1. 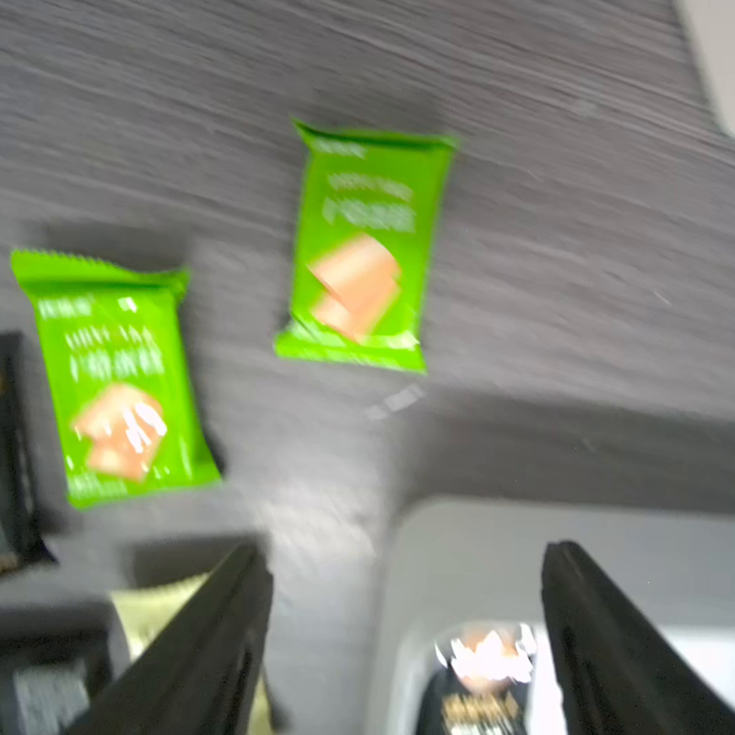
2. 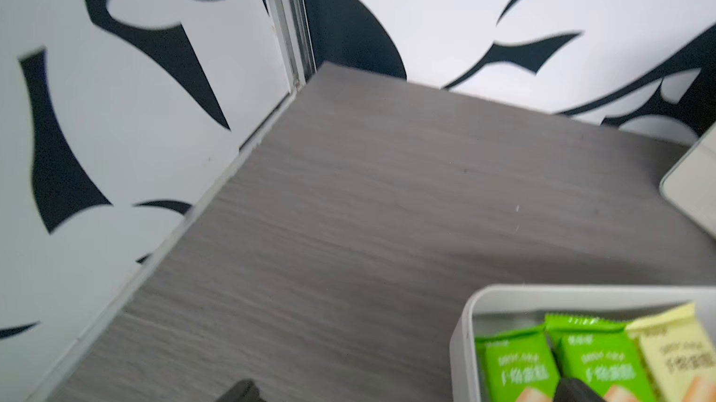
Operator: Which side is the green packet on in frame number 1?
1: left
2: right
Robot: 1
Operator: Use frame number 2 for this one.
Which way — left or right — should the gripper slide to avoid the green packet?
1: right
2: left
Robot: 2
